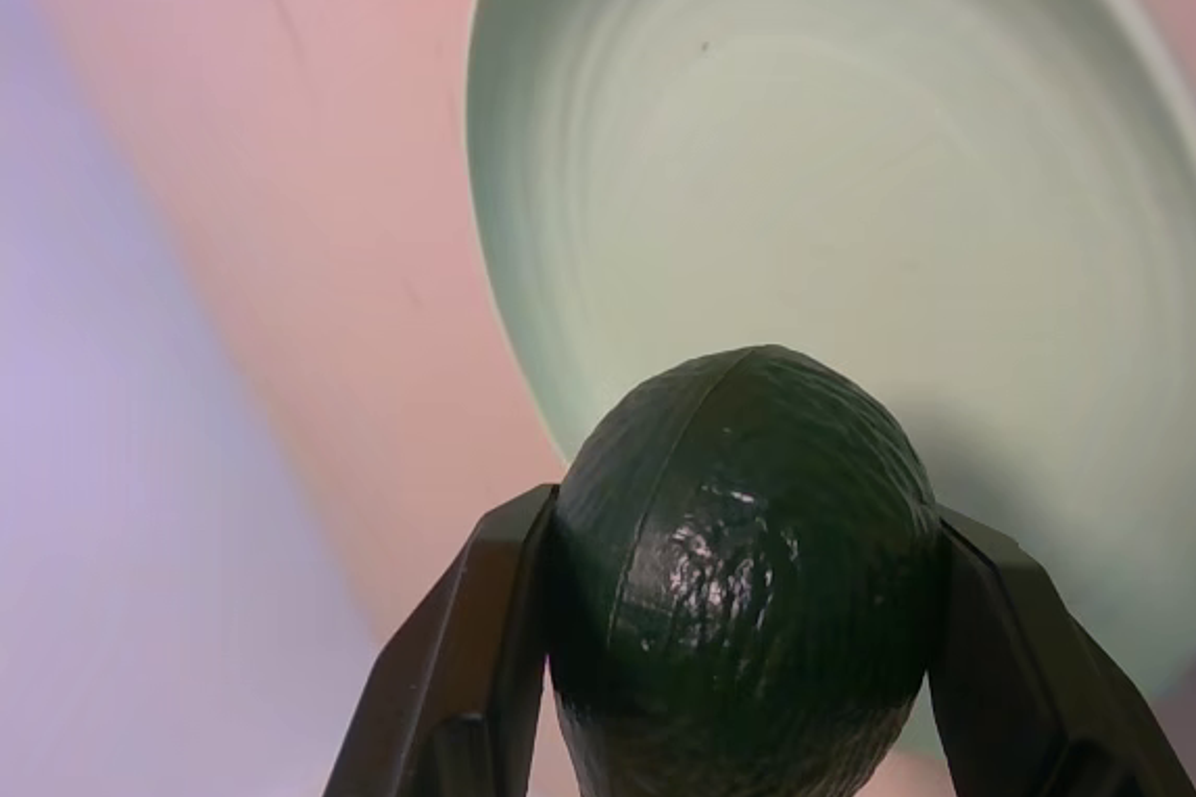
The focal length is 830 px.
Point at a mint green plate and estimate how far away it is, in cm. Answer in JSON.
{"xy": [948, 184], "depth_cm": 13.8}
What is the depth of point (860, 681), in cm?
9.9
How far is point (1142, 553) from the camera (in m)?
0.141
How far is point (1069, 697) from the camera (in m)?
0.086
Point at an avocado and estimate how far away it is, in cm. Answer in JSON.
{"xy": [748, 574], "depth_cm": 9.5}
